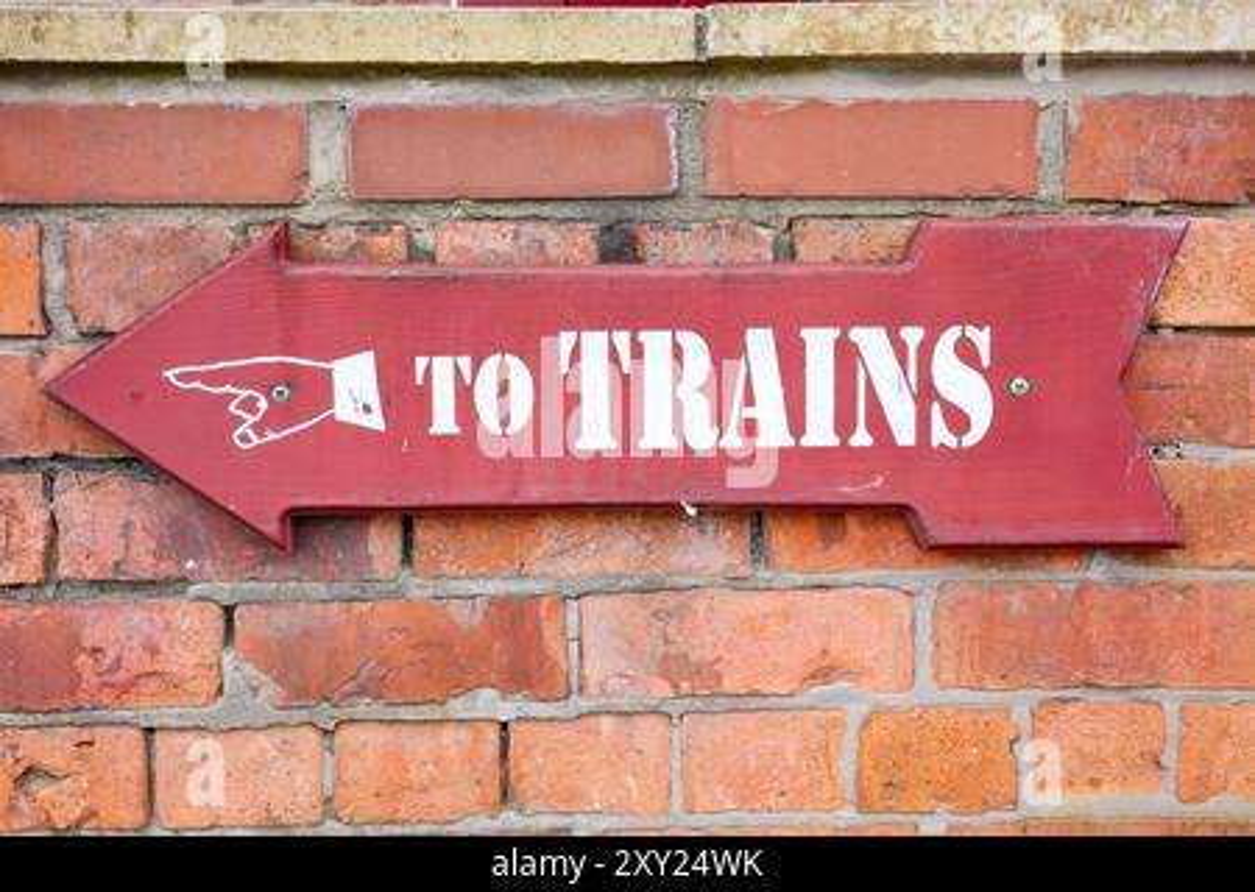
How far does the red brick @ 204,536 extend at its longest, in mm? 230 mm
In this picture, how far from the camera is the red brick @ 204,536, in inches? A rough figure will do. 57 in
